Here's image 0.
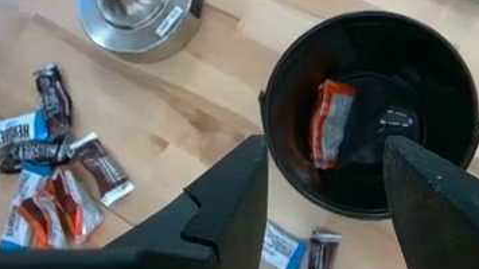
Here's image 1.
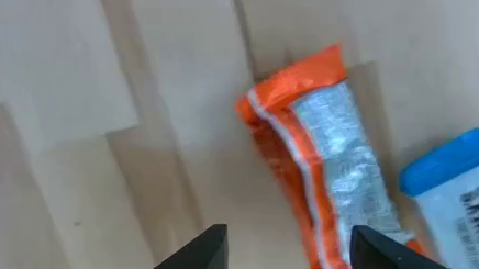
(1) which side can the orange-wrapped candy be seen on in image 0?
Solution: right
